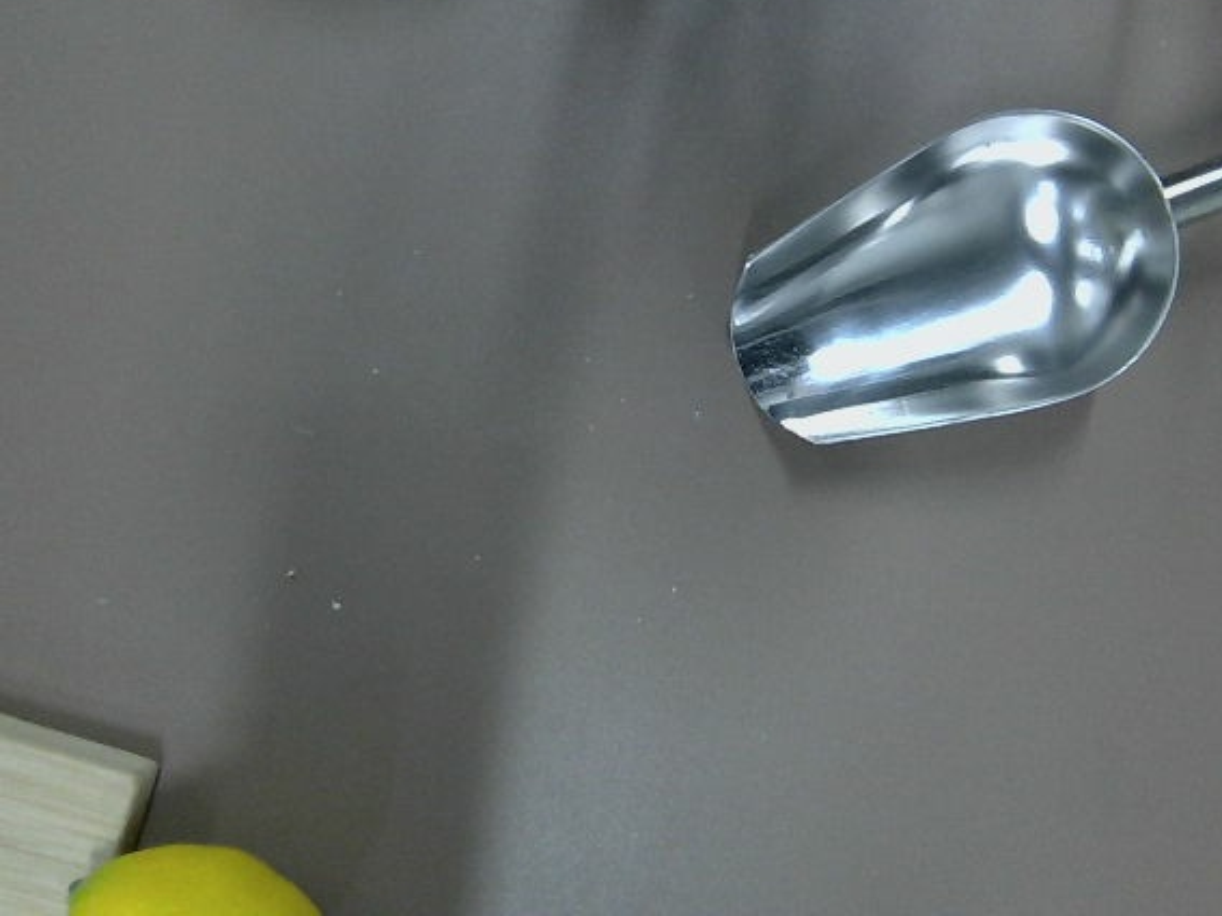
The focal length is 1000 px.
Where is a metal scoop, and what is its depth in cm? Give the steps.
Pixel: (994, 274)
Opposite edges: (1028, 112), (1097, 386)
Apparent size = √((1097 − 1028)² + (386 − 112)²) = 283 px
Actual size ≈ 9.3 cm
Depth = focal length × actual size / apparent size = 1000 × 9.3 / 283 = 32.9 cm
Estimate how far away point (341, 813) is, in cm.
34.6
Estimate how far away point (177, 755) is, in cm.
34.3
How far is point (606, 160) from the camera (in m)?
0.361
